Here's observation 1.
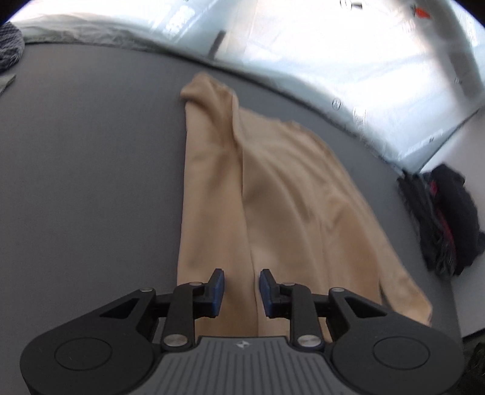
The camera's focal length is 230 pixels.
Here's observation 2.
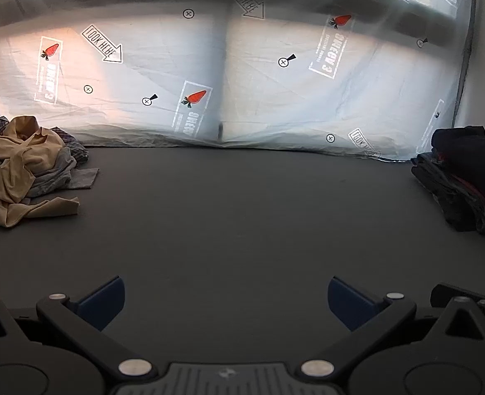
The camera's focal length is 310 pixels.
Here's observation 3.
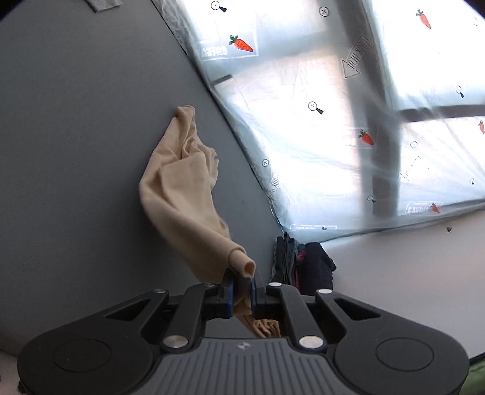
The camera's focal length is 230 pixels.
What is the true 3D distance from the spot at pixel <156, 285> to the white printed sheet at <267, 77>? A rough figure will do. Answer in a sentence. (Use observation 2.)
Taking depth into account, the spot at pixel <156, 285> and the white printed sheet at <267, 77> are 66 centimetres apart.

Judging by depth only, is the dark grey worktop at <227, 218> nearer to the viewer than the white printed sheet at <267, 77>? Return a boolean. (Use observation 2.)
True

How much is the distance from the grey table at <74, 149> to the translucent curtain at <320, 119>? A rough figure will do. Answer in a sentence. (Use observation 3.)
As the crow flies, the grey table at <74, 149> to the translucent curtain at <320, 119> is 66 centimetres.

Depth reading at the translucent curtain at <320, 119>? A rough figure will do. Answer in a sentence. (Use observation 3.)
From where the picture was taken, the translucent curtain at <320, 119> is about 67 centimetres away.

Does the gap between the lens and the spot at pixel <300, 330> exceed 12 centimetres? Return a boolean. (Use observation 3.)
False

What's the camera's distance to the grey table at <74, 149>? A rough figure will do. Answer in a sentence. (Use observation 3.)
The range from the camera to the grey table at <74, 149> is 24 centimetres.

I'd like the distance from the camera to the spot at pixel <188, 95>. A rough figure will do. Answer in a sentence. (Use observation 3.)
Along the camera's viewing axis, the spot at pixel <188, 95> is 55 centimetres out.

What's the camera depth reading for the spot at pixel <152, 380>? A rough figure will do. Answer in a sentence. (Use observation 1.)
The spot at pixel <152, 380> is at a depth of 4 centimetres.

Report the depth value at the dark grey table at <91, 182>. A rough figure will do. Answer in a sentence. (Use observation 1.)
The dark grey table at <91, 182> lies at roughly 16 centimetres from the camera.

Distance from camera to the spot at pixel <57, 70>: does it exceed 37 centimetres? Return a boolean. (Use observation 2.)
True

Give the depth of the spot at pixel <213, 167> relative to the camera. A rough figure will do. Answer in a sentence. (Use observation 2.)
Along the camera's viewing axis, the spot at pixel <213, 167> is 85 centimetres out.

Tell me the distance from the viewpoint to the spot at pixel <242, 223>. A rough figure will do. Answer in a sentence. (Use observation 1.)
Seen from the camera, the spot at pixel <242, 223> lies at a depth of 19 centimetres.

